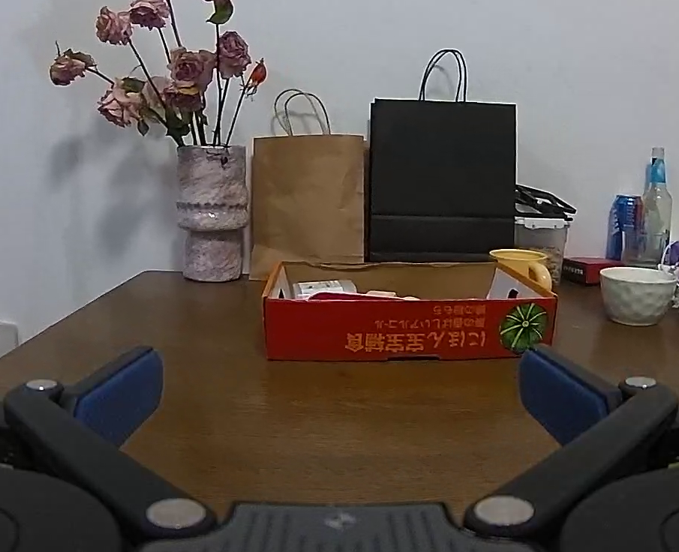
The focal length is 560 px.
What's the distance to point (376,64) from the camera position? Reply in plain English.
Relative to the camera, point (376,64) sits at a depth of 101 cm.
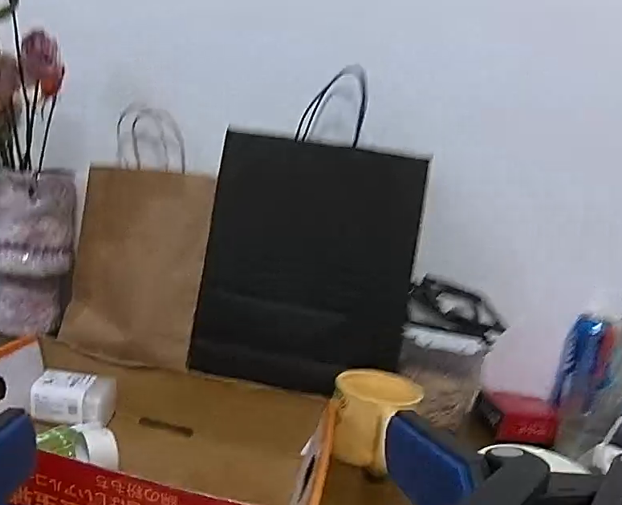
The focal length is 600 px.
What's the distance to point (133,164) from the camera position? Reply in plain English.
Relative to the camera, point (133,164) sits at a depth of 84 cm.
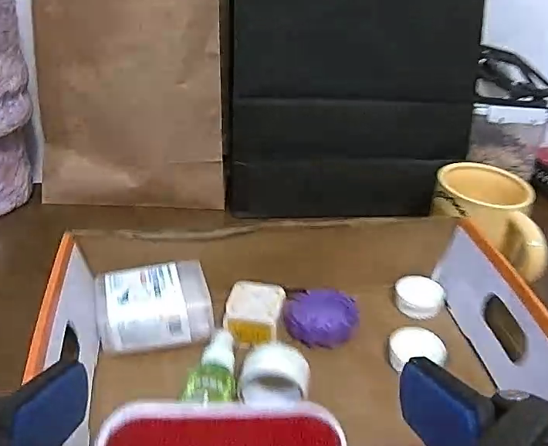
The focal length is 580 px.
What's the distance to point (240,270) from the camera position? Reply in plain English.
Relative to the camera, point (240,270) sits at a depth of 47 cm.
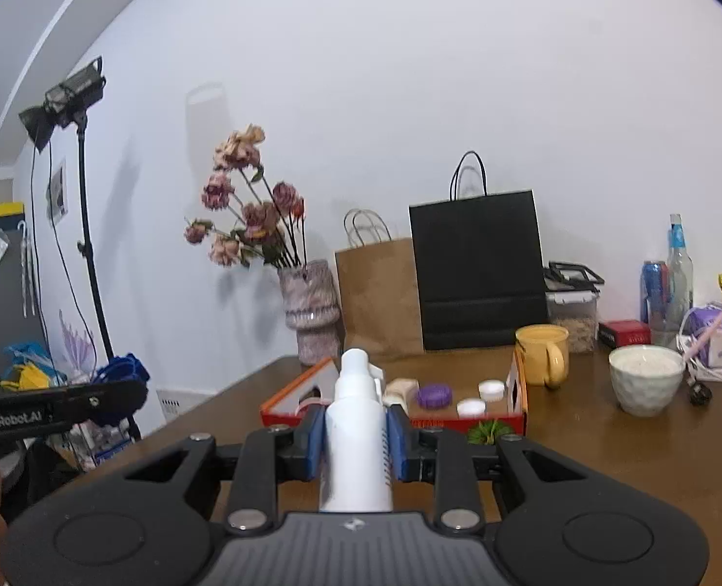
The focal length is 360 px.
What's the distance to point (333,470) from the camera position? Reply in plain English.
Relative to the camera, point (333,470) sits at a depth of 11 cm.
